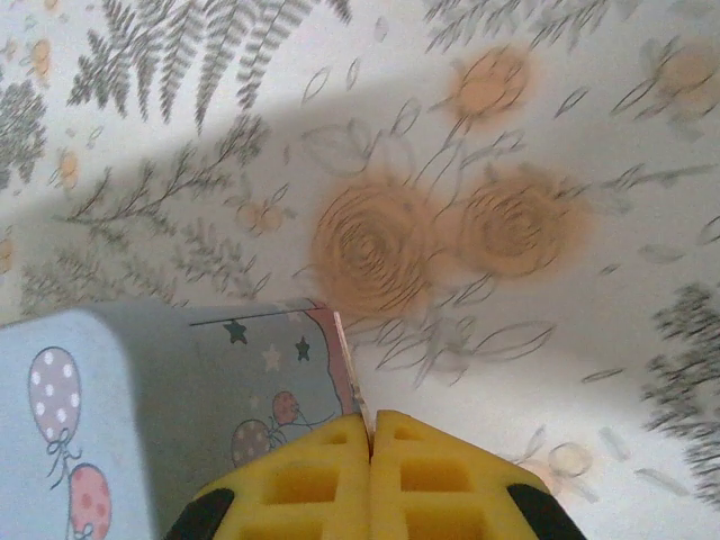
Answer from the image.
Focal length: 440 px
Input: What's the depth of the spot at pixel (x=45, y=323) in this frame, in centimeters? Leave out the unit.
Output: 7.6
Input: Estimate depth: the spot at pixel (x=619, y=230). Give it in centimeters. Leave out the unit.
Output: 10.7
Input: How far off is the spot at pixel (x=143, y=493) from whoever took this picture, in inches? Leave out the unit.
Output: 2.6
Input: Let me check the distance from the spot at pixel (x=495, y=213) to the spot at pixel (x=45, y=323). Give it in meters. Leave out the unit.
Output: 0.104
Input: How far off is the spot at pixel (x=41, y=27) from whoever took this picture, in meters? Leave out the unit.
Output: 0.206
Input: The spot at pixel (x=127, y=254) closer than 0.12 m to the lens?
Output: No
